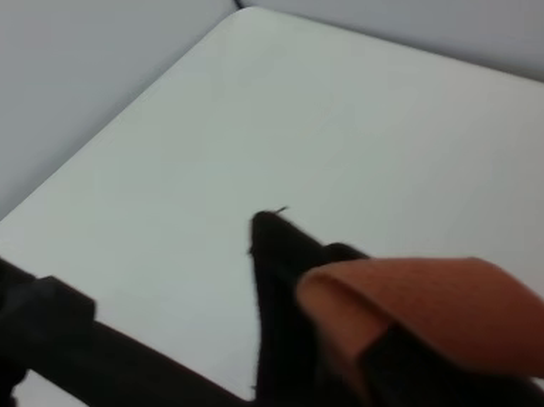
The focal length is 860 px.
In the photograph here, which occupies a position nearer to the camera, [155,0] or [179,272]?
[179,272]

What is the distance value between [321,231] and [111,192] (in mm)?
199

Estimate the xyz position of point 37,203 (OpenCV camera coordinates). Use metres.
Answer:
(-0.188, 0.000, 0.681)

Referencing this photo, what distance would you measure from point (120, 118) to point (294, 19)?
0.550 feet

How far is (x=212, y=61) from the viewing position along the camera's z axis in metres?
0.714

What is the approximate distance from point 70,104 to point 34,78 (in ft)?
0.132

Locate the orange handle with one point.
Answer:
(449, 321)

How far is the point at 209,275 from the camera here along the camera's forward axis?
537mm

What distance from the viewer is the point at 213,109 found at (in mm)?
664

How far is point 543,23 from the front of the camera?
0.499 meters

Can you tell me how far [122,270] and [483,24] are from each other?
0.281 metres

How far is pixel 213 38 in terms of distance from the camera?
738mm

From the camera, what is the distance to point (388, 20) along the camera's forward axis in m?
0.620

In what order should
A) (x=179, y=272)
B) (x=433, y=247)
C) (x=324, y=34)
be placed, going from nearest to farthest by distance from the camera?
(x=433, y=247) → (x=179, y=272) → (x=324, y=34)

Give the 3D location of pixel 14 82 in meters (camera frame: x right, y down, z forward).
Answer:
(-0.210, -0.099, 0.689)

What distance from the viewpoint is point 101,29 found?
71.8cm

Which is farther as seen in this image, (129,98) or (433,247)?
(129,98)

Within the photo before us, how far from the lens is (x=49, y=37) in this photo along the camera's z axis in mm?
693
